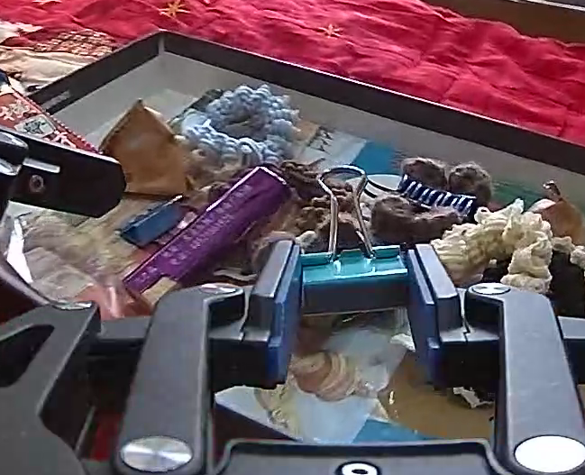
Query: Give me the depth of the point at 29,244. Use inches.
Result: Roughly 11.3 in
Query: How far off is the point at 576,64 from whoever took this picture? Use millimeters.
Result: Roughly 470 mm
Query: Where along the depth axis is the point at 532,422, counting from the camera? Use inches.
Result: Roughly 2.6 in
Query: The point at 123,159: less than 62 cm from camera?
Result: Yes
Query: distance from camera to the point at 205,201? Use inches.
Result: Roughly 12.7 in
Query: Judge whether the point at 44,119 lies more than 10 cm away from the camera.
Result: Yes
